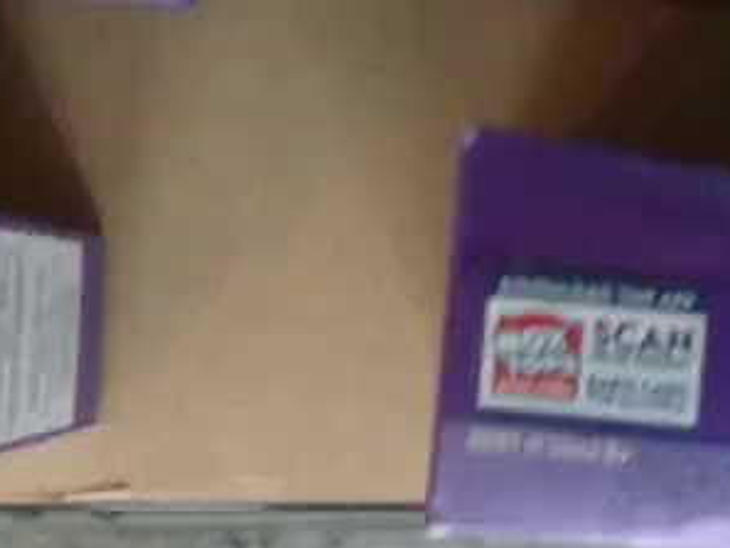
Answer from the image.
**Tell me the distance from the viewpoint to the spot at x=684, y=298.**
6.4 inches.

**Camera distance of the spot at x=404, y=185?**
14.6 inches.

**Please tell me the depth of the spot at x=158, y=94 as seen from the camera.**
14.7 inches.

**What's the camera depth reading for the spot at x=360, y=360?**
14.6 inches.

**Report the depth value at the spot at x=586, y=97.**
14.4 inches.

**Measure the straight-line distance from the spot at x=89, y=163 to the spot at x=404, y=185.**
3.0 inches.

